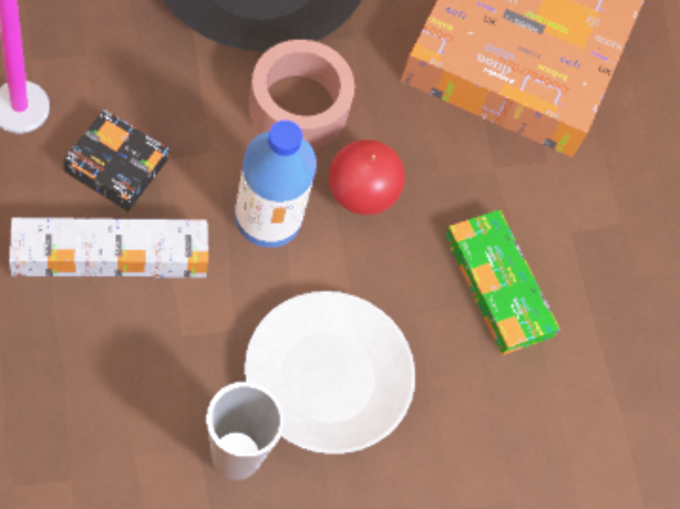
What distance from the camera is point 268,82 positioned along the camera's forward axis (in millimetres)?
1503

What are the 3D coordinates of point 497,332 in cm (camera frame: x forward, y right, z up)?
(142.6, 15.2, -7.5)

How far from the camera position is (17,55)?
1365 mm

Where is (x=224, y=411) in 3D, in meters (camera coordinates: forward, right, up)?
(1.300, -0.103, -0.141)

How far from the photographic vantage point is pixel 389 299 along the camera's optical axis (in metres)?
1.44

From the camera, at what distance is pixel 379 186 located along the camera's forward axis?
142.1 cm

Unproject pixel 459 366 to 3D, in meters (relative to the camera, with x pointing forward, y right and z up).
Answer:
(1.423, 0.115, -0.108)

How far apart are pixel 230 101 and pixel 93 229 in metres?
0.22

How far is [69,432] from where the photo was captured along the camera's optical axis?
134.2cm

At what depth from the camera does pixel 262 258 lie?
144.1 centimetres

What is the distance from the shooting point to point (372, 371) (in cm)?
140.4

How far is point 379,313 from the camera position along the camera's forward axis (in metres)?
1.41

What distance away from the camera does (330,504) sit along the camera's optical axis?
4.427 ft
